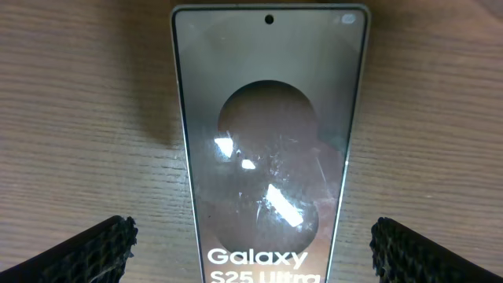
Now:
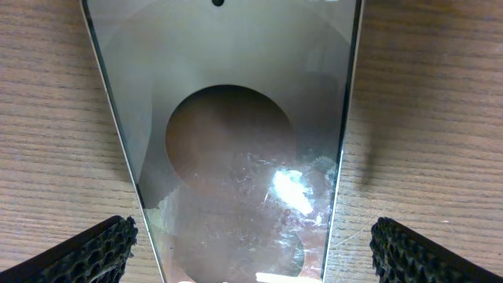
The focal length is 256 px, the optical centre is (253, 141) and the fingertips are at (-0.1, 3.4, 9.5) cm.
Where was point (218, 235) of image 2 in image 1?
[250, 204]
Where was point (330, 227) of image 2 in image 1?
[340, 198]
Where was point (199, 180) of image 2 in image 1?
[240, 155]
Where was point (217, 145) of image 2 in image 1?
[257, 127]
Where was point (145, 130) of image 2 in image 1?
[203, 115]
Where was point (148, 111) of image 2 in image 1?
[207, 99]
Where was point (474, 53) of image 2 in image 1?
[444, 62]
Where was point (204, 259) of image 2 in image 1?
[236, 228]
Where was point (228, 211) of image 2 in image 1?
[260, 182]
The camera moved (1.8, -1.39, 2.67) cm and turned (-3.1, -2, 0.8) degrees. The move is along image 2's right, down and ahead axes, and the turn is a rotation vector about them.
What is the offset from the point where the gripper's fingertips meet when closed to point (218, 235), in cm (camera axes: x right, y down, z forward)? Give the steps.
Match in image 1: (250, 204)
Lens distortion: small
With the camera's turn undone = (250, 204) rotated by (3.1, 2, -0.8) degrees = (260, 189)
Shift in y = 189 − 235 = -46 px
Pixels from centre = 189 − 141 = 48 px
Depth = (focal length × move down − pixels from centre × move ahead) ÷ shift = (256 × (-1.39) − 48 × 2.67) ÷ (-46) = (-355.84 − 128.16) ÷ (-46) = -484 ÷ (-46) = 10.5 cm
Right of the camera = (x − centre x) × depth ÷ focal length = (218 − 253) × 10.5 ÷ 256 = -1.4 cm
Down from the camera = (y − centre y) × depth ÷ focal length = (235 − 141) × 10.5 ÷ 256 = 3.9 cm
From the fingertips = (right, down, depth) − fingertips = (-1.4, 3.9, 10.5) − (-0.1, 3.4, 9.5) = (-1.3, 0.5, 1.0) cm
Would the fingertips close on that exact spot? maybe
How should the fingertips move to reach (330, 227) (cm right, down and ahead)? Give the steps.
Match in image 1: (340, 198)
Lens distortion: small
With the camera's turn undone = (340, 198) rotated by (3.1, 2, -0.8) degrees = (350, 183)
Shift in y = 183 − 227 = -44 px
Pixels from centre = 183 − 141 = 42 px
Depth = (focal length × move down − pixels from centre × move ahead) ÷ shift = (256 × (-1.39) − 42 × 2.67) ÷ (-44) = (-355.84 − 112.14) ÷ (-44) = -467.98 ÷ (-44) = 10.6 cm
Right of the camera = (x − centre x) × depth ÷ focal length = (330 − 253) × 10.6 ÷ 256 = 3.2 cm
Down from the camera = (y − centre y) × depth ÷ focal length = (227 − 141) × 10.6 ÷ 256 = 3.6 cm
From the fingertips = (right, down, depth) − fingertips = (3.2, 3.6, 10.6) − (-0.1, 3.4, 9.5) = (3.3, 0.2, 1.1) cm
Would the fingertips close on that exact spot? maybe
